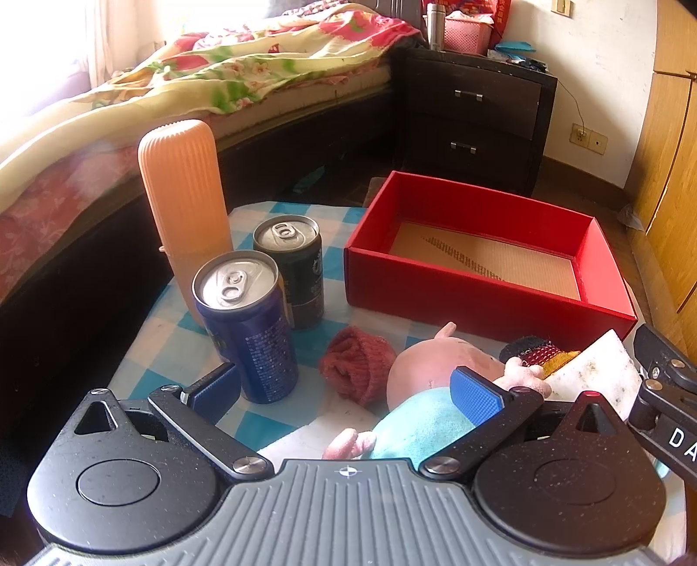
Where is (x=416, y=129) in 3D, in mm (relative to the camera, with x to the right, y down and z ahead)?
(241, -573, 1013)

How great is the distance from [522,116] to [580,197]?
0.560 m

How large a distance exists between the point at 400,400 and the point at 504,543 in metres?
0.152

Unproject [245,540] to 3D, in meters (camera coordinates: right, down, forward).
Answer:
(-0.016, 0.040, 0.039)

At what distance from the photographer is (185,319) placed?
0.301 meters

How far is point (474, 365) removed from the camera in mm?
181

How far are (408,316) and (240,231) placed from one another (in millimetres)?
250

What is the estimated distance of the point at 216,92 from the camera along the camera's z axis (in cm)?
42.9

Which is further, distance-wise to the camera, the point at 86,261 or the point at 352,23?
the point at 352,23

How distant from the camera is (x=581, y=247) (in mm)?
348

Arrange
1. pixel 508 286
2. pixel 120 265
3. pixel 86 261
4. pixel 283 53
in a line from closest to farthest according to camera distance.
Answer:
pixel 508 286 < pixel 86 261 < pixel 120 265 < pixel 283 53

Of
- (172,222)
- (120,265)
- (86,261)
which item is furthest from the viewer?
(120,265)

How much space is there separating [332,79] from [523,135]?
0.607 metres

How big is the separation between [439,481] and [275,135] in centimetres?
68.6

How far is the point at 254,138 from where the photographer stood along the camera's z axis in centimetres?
56.7

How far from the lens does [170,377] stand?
0.252 metres

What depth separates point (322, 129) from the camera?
738 millimetres

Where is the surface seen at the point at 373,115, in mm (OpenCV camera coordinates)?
(82, -565, 916)

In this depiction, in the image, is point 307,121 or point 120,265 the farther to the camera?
point 307,121

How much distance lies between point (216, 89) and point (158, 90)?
102 millimetres

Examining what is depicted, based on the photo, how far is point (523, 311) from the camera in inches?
9.77

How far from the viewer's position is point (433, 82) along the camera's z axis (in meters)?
0.864

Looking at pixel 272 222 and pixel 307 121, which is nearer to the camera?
pixel 272 222
